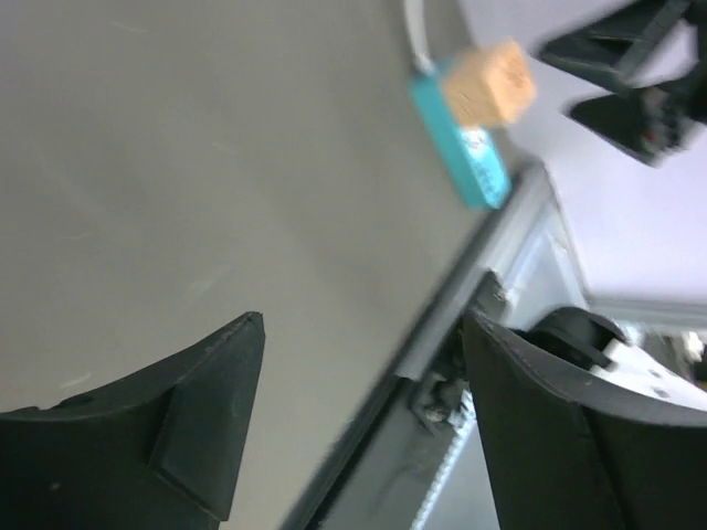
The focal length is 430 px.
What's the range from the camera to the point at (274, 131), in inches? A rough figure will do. 13 inches.
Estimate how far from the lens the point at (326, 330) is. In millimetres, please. 361 millimetres.
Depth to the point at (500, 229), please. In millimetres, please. 552 millimetres.
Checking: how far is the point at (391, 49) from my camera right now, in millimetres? 402 millimetres.
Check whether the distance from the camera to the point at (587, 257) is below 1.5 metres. Yes.
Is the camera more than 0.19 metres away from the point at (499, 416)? No.
